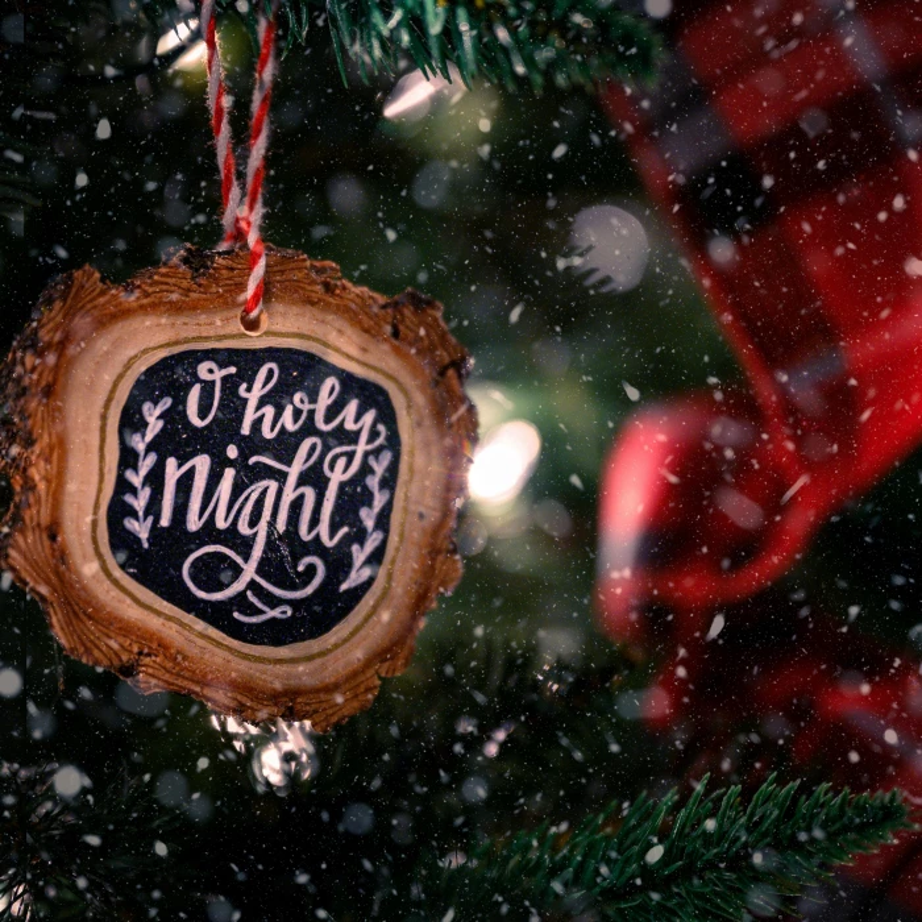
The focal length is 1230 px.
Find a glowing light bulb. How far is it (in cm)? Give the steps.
Position in the image: (503, 462)
Endpoints: (478, 502), (528, 423)
Size in the image = √((528 − 478)² + (502 − 423)²) = 93 px
Actual size ≈ 1.8 cm
Distance = focal length × actual size ÷ size in the image = 1230 × 1.8 ÷ 93 = 23.8 cm
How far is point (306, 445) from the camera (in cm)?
23.5
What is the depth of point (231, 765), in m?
0.26
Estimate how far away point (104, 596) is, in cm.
24.6
